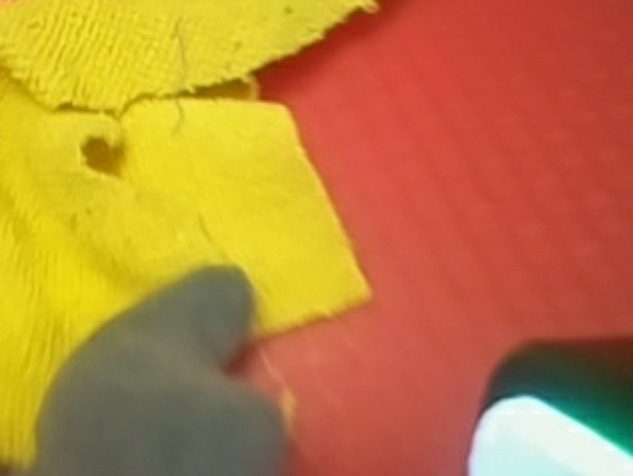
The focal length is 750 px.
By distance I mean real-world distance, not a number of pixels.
distance from the point at (308, 194) to the point at (406, 14) is roughly 5.9 cm
The estimated depth of the point at (126, 156) from the camera is 15.5 cm.
Weighing the point at (7, 87) against the point at (406, 14) for camera distance, the nearer is the point at (7, 87).
